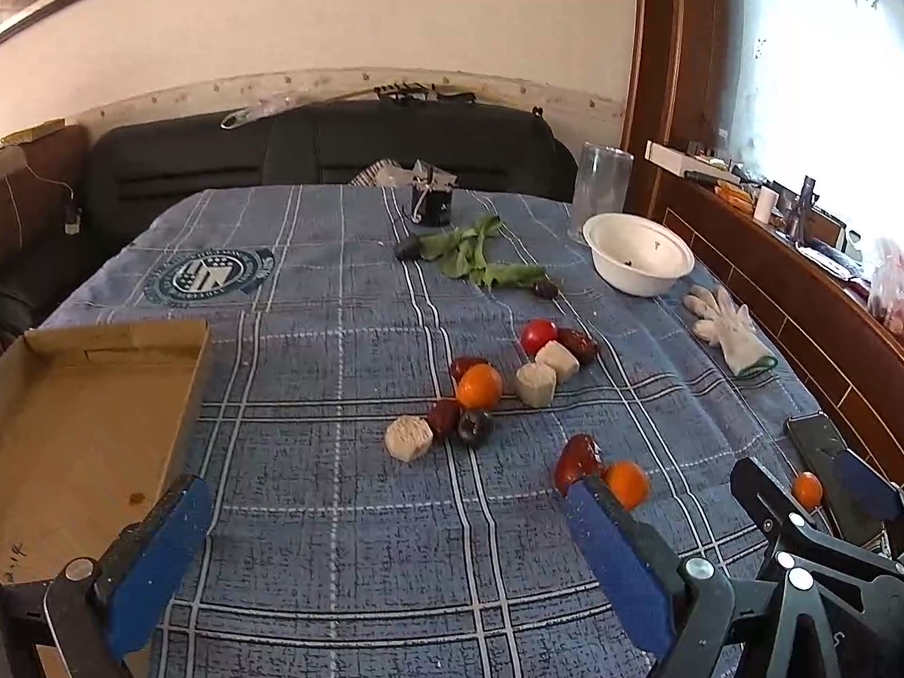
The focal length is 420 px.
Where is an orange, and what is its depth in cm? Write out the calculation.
Pixel: (481, 383)
Endpoints: (479, 363), (479, 409)
Size in the image = 409 - 363 = 46 px
True size ≈ 3.1 cm
Depth = focal length × true size / size in the image = 420 × 3.1 / 46 = 28.3 cm
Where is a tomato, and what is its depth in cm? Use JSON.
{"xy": [580, 457], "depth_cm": 23.3}
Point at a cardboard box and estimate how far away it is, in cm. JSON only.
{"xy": [67, 445], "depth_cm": 23.4}
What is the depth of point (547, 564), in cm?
20.0
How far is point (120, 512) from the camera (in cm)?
20.3
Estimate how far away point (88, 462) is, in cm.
22.7
